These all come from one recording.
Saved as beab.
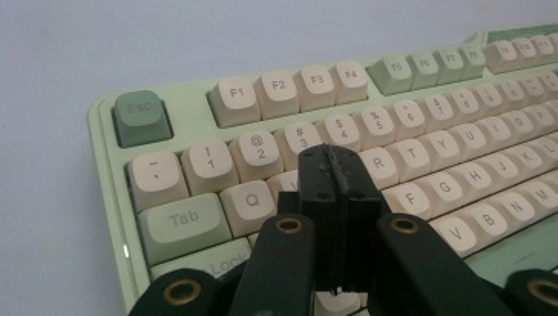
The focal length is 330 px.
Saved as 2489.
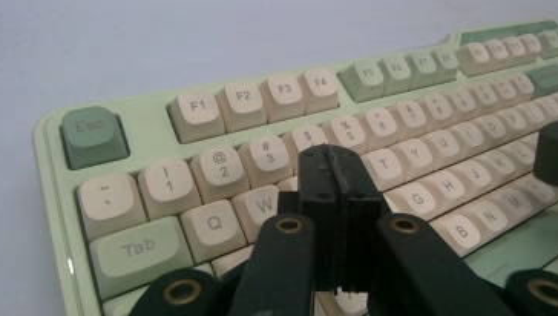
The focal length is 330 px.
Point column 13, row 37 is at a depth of 18.3 centimetres.
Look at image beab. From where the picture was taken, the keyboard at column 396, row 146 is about 14.5 centimetres away.
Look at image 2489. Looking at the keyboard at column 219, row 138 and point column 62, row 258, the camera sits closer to point column 62, row 258.
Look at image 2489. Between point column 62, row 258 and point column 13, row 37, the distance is 14.6 centimetres.
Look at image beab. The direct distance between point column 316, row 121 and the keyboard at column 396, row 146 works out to 3.7 centimetres.
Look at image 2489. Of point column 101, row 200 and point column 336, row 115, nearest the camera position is point column 101, row 200.
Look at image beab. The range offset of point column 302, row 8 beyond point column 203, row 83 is 10.8 centimetres.
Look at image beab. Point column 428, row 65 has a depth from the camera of 17.3 centimetres.
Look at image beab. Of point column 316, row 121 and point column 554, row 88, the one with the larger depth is point column 554, row 88.
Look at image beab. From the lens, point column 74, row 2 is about 21.4 centimetres away.
